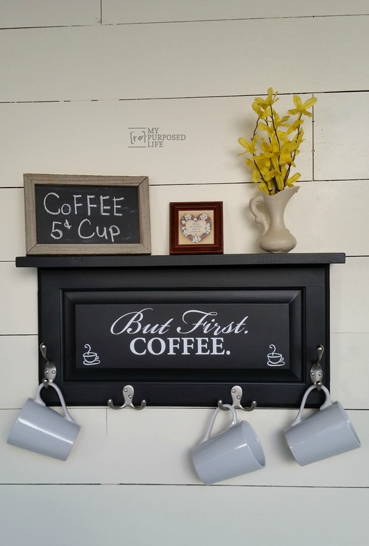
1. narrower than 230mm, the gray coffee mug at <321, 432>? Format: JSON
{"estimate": true}
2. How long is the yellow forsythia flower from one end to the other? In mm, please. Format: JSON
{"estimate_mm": 155}
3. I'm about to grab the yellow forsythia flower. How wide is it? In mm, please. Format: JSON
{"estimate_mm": 91}
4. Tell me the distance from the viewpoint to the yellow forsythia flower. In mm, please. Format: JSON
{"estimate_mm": 1028}
